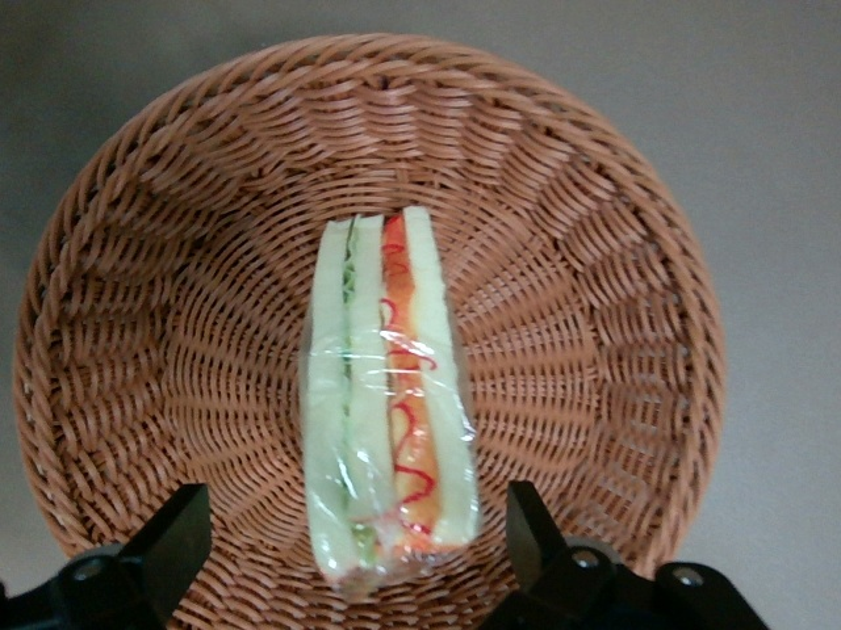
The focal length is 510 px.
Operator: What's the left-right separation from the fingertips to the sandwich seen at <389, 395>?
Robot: right 0.1 cm
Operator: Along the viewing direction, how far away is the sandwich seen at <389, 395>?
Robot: about 16.3 cm
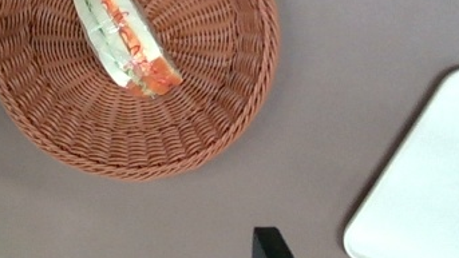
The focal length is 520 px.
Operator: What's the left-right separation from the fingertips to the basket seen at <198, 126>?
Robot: right 4.7 cm
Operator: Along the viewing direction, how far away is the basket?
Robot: about 56.2 cm
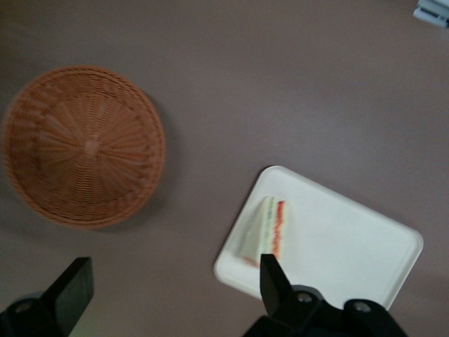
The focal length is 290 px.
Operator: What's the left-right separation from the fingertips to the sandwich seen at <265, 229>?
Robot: right 12.0 cm
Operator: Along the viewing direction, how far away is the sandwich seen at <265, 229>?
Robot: about 58.8 cm
